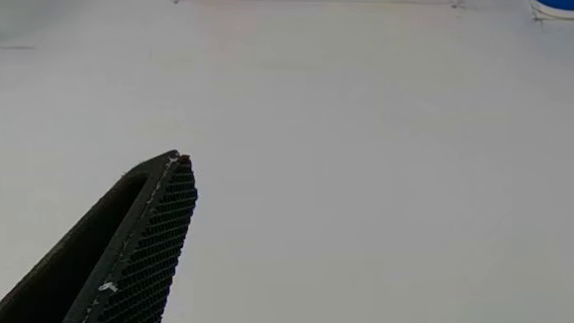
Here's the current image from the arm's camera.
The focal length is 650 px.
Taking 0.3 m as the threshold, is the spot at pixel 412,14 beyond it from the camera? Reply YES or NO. YES.
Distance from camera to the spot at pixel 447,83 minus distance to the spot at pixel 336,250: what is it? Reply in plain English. Close to 0.122 m.
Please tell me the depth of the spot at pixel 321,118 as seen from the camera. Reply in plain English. The spot at pixel 321,118 sits about 0.404 m away.
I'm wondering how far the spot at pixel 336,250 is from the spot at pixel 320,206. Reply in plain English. Roughly 0.034 m.
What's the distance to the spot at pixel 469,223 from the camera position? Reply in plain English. 0.314 m.
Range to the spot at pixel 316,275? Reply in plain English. It's 0.295 m away.
